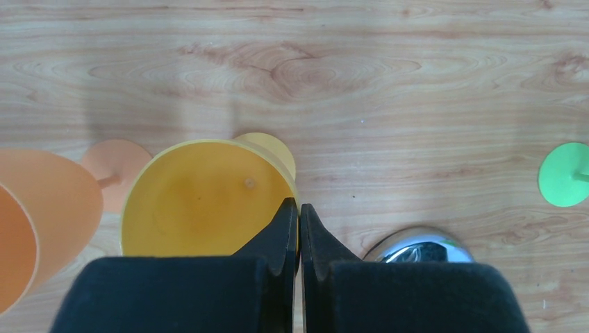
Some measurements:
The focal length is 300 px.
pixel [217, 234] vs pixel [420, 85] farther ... pixel [420, 85]
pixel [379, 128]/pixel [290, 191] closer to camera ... pixel [290, 191]
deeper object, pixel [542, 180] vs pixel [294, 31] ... pixel [542, 180]
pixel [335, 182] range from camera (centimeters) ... 31.2
